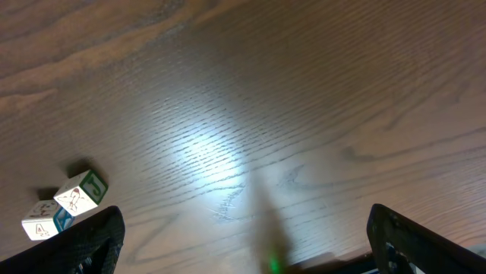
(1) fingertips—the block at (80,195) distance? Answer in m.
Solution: 0.216 metres.
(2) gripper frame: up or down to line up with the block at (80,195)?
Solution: Down.
